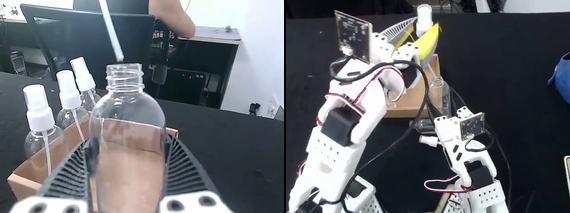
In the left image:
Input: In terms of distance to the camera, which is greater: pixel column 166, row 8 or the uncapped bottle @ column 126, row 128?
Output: pixel column 166, row 8
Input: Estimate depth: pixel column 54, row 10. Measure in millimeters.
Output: 741 mm
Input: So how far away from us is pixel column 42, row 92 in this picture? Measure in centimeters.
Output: 18.9 cm
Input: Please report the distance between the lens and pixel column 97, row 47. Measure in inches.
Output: 31.2 in
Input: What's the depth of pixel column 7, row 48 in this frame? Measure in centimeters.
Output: 196.3 cm
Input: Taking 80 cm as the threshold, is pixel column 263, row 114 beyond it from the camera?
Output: yep
